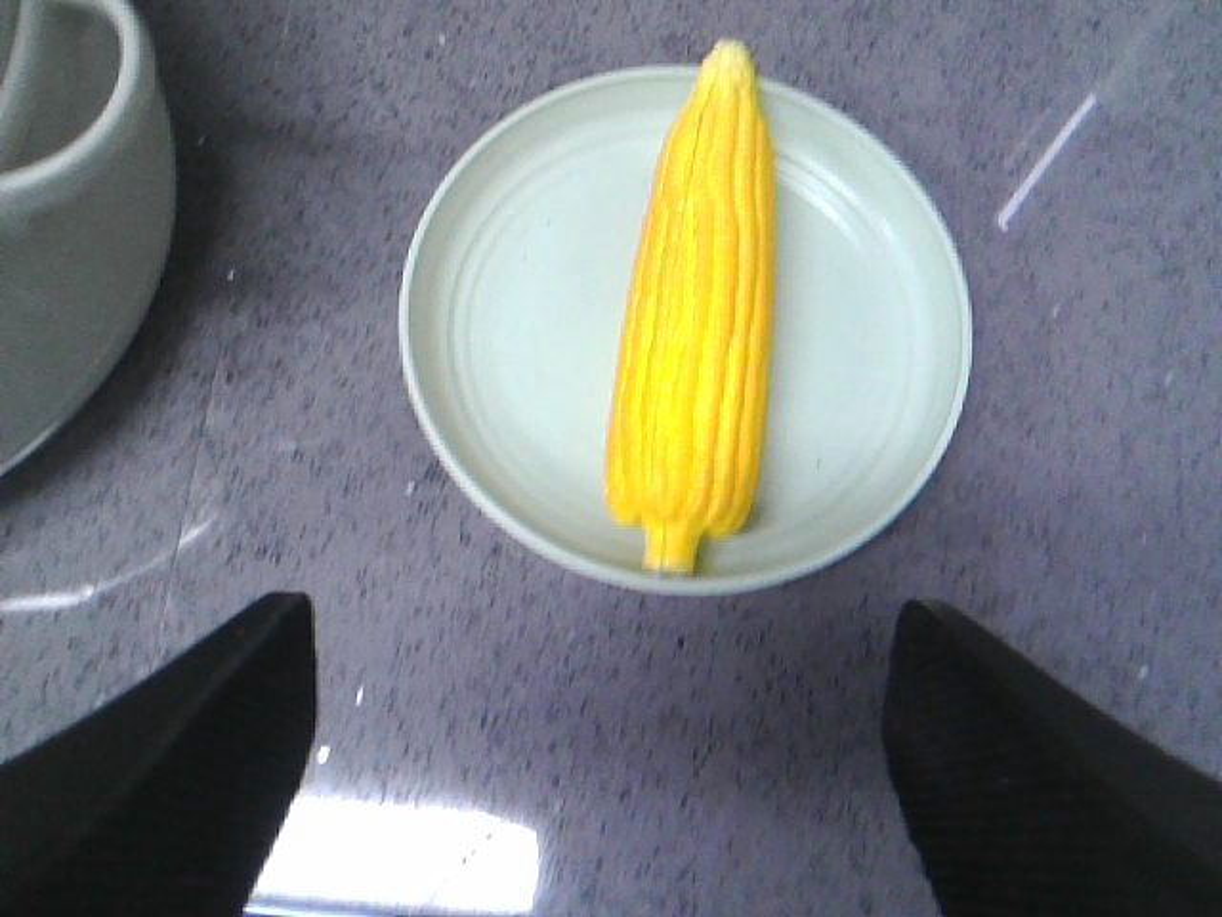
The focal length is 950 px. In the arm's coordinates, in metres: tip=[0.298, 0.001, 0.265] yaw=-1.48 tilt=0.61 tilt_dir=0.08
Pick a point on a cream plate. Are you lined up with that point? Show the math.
Cream plate: at (524, 247)
Where the gripper would land if lowered vertically: (593, 667)
Error right in the image ≈ -0.028 m
Error up in the image ≈ 0.151 m
Image right, in the arm's axes = (cos(yaw), sin(yaw)) = (cos(-1.48), sin(-1.48)) = (0.091, -0.996)
Image up, in the arm's axes = (-sin(yaw), cos(yaw)) = (0.996, 0.091)
Move = error right × image right + error up × image up = -0.028 × (0.091, -0.996) + 0.151 × (0.996, 0.091) = (0.148, 0.042) m
New position = tip + move = (0.298, 0.001) + (0.148, 0.042) = (0.446, 0.043) m
Distance to move = √(0.148² + 0.042²) = 0.154 m
Lined up (within 0.02 m)? 0.154 ≥ 0.02, so no
